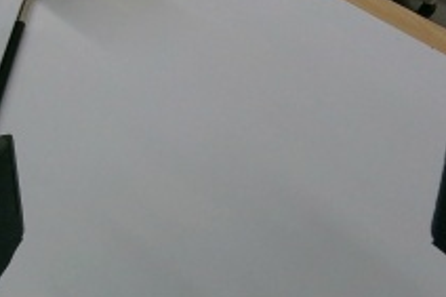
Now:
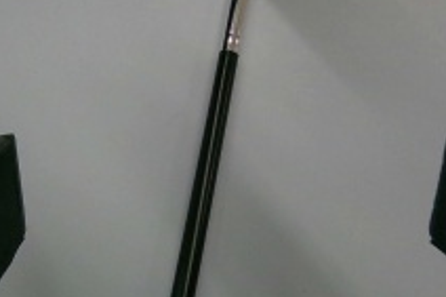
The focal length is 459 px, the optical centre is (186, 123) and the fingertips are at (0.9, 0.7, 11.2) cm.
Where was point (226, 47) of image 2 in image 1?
[17, 22]
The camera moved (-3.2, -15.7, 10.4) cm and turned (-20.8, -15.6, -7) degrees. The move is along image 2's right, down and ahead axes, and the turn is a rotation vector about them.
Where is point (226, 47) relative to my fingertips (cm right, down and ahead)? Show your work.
In image 1: (17, 22)
Lens distortion: small
Without the rotation = (17, 22) rotated by (20.8, 15.6, 7) degrees = (159, -180)
Parallax in y = -180 − 47 = -227 px
Pixels from centre = -180 − 123 = -303 px
Depth = (focal length × move down − pixels from centre × move ahead) / parallax = (459 × (-15.7) − (-303) × 10.4) / (-227) = (-7206.3 − (-3151.2)) / (-227) = -4055.1 / (-227) = 17.9 cm
Right of the camera = (x − centre x) × depth / focal length = (226 − 186) × 17.9 / 459 = 1.6 cm
Down from the camera = (y − centre y) × depth / focal length = (47 − 123) × 17.9 / 459 = -3.0 cm
Offset = (right, down, depth) − fingertips = (1.6, -3.0, 17.9) − (0.9, 0.7, 11.2) = (0.7, -3.7, 6.7) cm
Would the fingertips close on that exact spot? no
